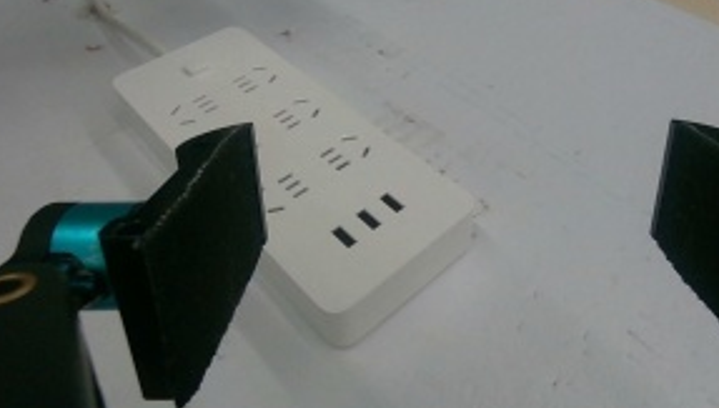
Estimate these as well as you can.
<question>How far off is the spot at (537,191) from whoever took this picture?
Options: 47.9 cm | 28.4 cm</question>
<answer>28.4 cm</answer>
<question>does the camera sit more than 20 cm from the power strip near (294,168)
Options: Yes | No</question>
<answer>Yes</answer>
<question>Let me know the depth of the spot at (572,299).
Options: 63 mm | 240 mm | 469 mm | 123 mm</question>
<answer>240 mm</answer>
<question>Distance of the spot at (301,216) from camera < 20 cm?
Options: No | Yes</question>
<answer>No</answer>
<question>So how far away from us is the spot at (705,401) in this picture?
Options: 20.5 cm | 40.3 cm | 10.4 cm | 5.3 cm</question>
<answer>20.5 cm</answer>
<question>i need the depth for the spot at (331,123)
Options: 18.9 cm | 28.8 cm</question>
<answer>28.8 cm</answer>
